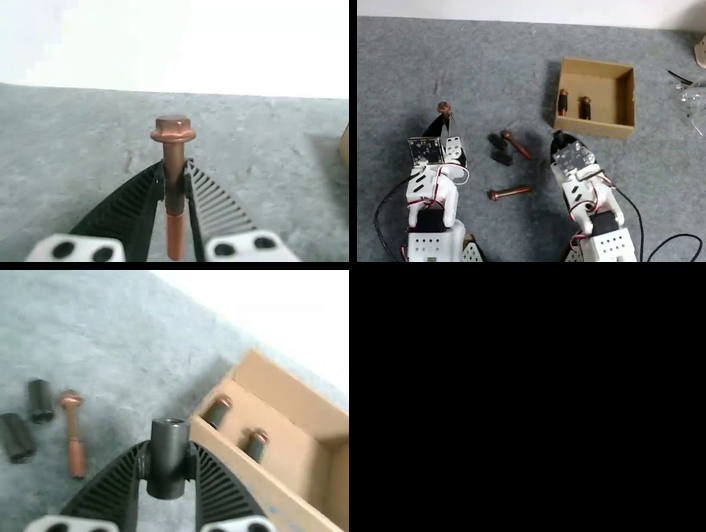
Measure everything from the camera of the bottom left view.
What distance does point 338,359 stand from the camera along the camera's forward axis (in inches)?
15.64

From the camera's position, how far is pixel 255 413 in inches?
11.44

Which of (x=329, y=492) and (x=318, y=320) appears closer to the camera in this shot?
(x=329, y=492)

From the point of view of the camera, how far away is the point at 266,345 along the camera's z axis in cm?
41.8

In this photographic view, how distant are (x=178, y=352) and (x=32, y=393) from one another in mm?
177

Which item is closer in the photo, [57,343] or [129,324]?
[57,343]

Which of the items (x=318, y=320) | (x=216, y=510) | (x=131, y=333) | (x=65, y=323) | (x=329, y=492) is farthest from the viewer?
(x=318, y=320)

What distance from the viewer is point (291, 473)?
0.252 m

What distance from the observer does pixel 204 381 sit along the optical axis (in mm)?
297

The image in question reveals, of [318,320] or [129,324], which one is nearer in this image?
[129,324]

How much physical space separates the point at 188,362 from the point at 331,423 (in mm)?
181

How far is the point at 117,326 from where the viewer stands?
1.002 feet

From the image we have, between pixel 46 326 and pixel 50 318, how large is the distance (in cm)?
1.5

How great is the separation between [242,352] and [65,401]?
0.878ft

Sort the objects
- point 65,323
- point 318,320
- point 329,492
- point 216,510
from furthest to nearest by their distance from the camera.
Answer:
point 318,320
point 65,323
point 329,492
point 216,510

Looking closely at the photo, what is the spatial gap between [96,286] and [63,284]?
0.044 metres

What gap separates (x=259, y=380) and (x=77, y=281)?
27.7 cm

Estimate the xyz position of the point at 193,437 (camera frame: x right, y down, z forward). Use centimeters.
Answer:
(1.0, 2.9, 19.5)

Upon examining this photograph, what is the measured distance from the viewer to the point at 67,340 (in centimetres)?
25.9

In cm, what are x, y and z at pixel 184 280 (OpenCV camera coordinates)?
(0.6, -20.7, 42.5)

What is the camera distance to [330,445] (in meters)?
0.293

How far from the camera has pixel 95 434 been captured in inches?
7.96

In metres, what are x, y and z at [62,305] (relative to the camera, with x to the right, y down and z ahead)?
(-0.142, -0.114, 0.293)
